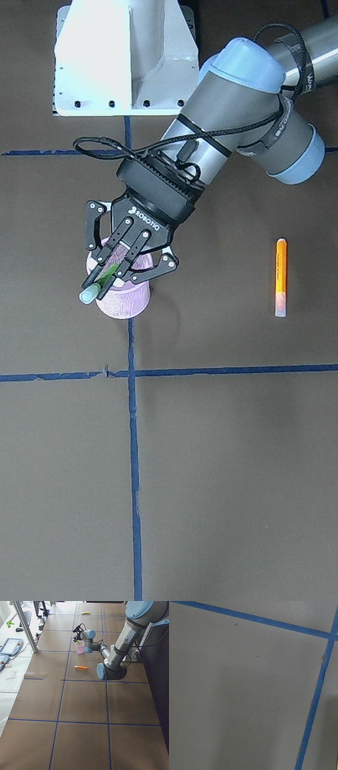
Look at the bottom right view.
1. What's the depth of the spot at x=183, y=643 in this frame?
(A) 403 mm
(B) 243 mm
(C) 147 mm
A
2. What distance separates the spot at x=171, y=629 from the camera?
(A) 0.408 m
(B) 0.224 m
A
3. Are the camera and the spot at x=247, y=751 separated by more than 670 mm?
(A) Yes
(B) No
B
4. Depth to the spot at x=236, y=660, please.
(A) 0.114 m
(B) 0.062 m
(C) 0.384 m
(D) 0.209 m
C
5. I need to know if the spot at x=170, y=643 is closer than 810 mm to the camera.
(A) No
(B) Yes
B
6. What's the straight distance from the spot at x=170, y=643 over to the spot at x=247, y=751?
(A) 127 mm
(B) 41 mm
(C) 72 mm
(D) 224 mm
D
